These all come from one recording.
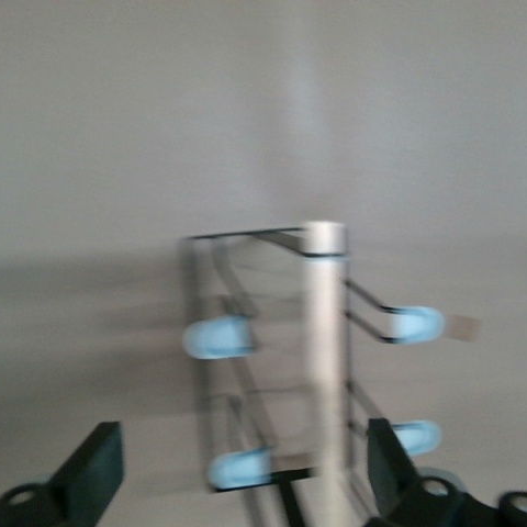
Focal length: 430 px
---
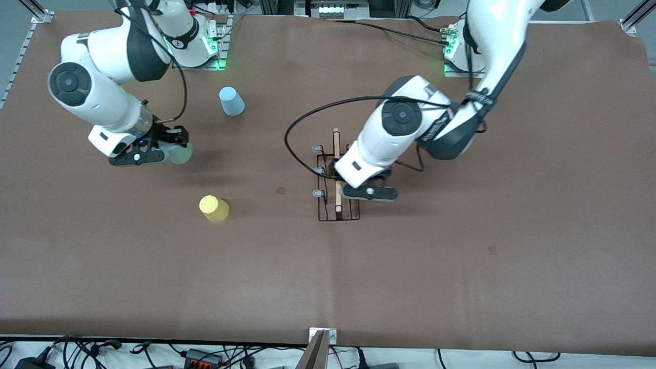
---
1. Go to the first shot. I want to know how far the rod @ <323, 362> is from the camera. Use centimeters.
23 centimetres
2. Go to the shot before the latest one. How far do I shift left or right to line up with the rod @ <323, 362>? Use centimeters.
right by 4 centimetres
